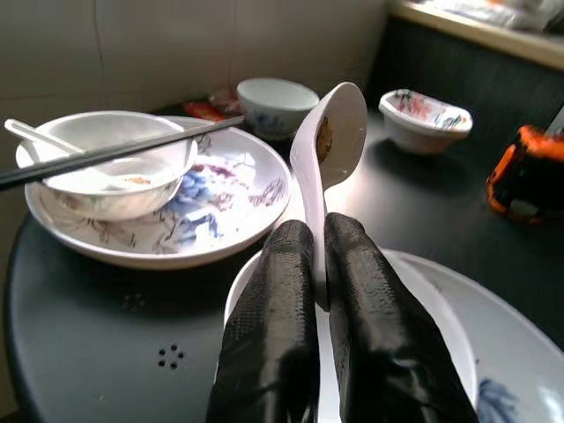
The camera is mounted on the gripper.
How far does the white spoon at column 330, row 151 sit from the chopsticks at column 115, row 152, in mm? 185 mm or so.
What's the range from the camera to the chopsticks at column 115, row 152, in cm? 26.4 cm or so.
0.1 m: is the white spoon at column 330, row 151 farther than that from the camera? Yes.
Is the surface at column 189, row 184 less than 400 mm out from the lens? Yes.
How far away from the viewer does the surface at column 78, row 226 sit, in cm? Looks like 26.1 cm.
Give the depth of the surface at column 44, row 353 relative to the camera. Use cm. 20.3 cm.
